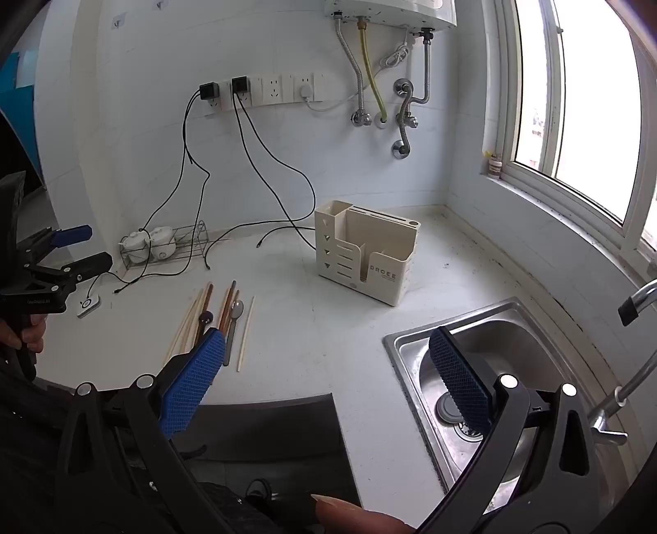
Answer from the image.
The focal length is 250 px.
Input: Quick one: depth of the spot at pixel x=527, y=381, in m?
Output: About 0.400 m
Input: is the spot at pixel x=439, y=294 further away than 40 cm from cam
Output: Yes
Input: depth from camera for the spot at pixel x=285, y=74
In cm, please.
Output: About 54.2 cm
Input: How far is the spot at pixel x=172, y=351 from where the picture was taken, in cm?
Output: About 41.5 cm
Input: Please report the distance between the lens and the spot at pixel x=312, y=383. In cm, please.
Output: About 37.6 cm
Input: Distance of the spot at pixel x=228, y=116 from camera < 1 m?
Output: Yes
